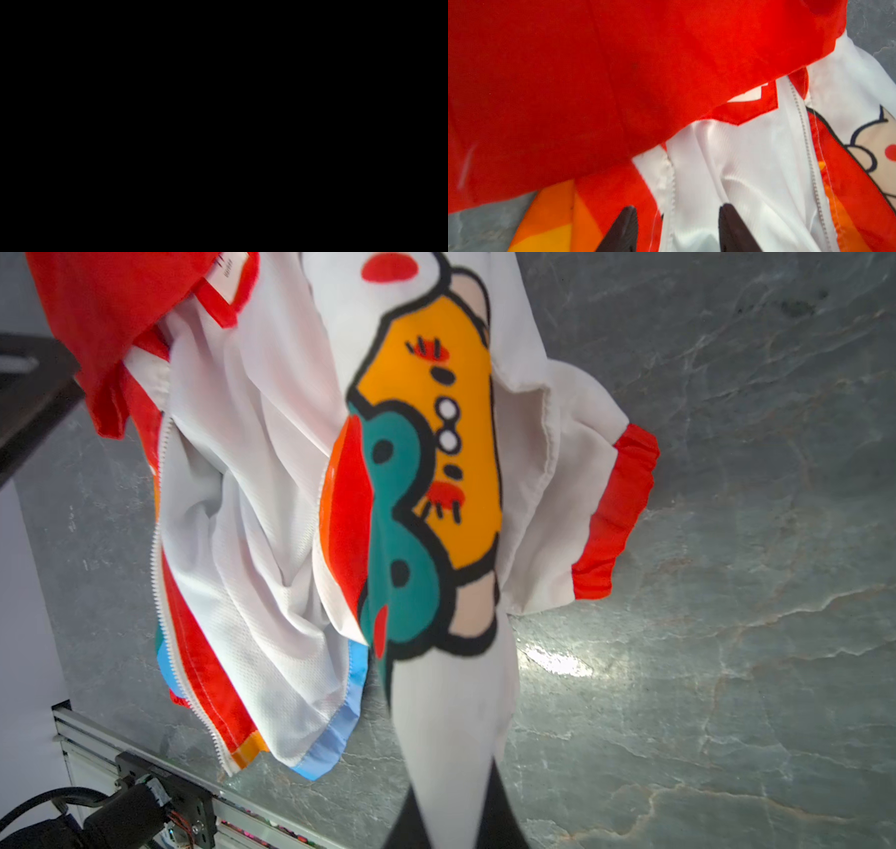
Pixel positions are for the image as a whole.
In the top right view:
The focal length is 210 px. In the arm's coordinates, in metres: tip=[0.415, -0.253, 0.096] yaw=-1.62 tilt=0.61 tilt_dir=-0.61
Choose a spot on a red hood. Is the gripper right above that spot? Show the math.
Red hood: at (564, 43)
Going straight down, the gripper lands at: (645, 183)
Error right in the picture ≈ -0.051 m
Error up in the picture ≈ 0.088 m
Picture right, in the arm's axes = (cos(yaw), sin(yaw)) = (cos(-1.62), sin(-1.62)) = (-0.049, -0.999)
Picture up, in the arm's axes = (-sin(yaw), cos(yaw)) = (0.999, -0.049)
Move = error right · picture right + error up · picture up = -0.051 · (-0.049, -0.999) + 0.088 · (0.999, -0.049) = (0.090, 0.047) m
Target = tip + move = (0.415, -0.253) + (0.090, 0.047) = (0.505, -0.206) m
Distance to move = √(0.090² + 0.047²) = 0.102 m
Lined up (within 0.02 m)? 0.102 ≥ 0.02, so no
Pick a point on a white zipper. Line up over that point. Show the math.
White zipper: at (808, 141)
Going straight down, the gripper lands at: (645, 183)
Error right in the picture ≈ 0.151 m
Error up in the picture ≈ 0.018 m
Picture right, in the arm's axes = (cos(yaw), sin(yaw)) = (cos(-1.62), sin(-1.62)) = (-0.049, -0.999)
Picture up, in the arm's axes = (-sin(yaw), cos(yaw)) = (0.999, -0.049)
Move = error right · picture right + error up · picture up = 0.151 · (-0.049, -0.999) + 0.018 · (0.999, -0.049) = (0.011, -0.152) m
Target = tip + move = (0.415, -0.253) + (0.011, -0.152) = (0.426, -0.405) m
Distance to move = √(0.011² + (-0.152)²) = 0.152 m
Lined up to begin with (within 0.02 m)? 0.152 ≥ 0.02, so no
